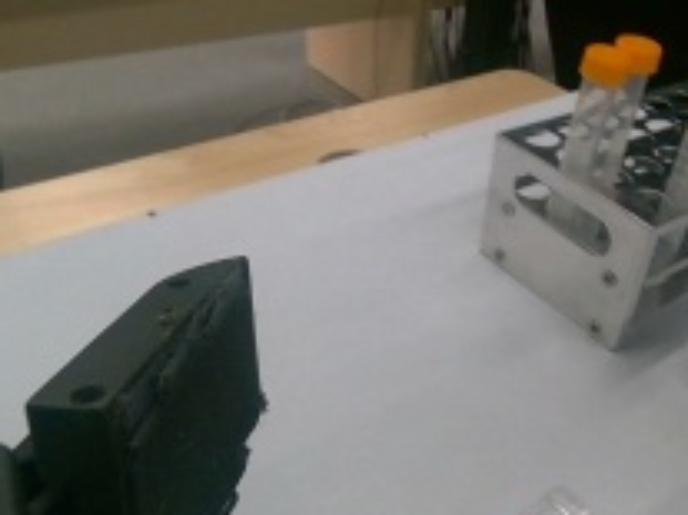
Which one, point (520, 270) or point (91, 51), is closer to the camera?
point (520, 270)

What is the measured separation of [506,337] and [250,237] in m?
0.155

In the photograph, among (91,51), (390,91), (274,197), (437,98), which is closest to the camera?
(274,197)

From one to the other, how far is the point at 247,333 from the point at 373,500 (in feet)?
0.645

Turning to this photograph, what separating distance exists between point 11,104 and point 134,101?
317 mm

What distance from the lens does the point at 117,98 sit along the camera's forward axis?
2.207 meters

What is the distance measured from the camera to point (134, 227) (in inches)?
16.53

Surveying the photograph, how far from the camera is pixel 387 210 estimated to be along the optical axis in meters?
0.438

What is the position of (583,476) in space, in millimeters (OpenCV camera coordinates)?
(96, 88, 277)

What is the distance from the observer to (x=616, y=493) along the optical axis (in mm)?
270

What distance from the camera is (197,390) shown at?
81mm

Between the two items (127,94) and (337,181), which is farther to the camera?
(127,94)

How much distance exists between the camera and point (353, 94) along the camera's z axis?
227.9 centimetres

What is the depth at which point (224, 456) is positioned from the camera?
8.7cm

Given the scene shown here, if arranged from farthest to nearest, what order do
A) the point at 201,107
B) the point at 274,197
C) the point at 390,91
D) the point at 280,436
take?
the point at 201,107 → the point at 390,91 → the point at 274,197 → the point at 280,436

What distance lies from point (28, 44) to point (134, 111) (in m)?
0.674

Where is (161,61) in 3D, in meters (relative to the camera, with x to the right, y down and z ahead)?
(-0.571, -0.626, 2.450)

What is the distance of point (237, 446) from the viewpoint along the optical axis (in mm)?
91

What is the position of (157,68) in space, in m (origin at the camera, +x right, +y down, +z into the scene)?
(-0.570, -0.593, 2.401)

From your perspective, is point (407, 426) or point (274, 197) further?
point (274, 197)

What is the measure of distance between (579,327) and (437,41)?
1.604 meters

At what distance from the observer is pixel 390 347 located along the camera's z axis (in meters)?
0.341

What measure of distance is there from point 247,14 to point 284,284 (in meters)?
1.390
